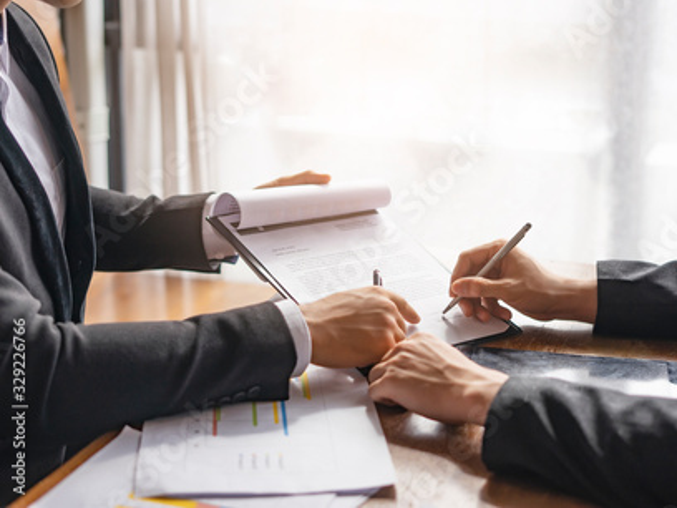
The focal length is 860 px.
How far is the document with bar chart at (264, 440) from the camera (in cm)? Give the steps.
Endpoints: (137, 453), (386, 440)
Actual size ≈ 25.6 cm
Size in pixels = √((386 - 137)² + (453 - 440)²) = 249 px
Depth = focal length · actual size / size in pixels = 860 · 25.6 / 249 = 88.4 cm
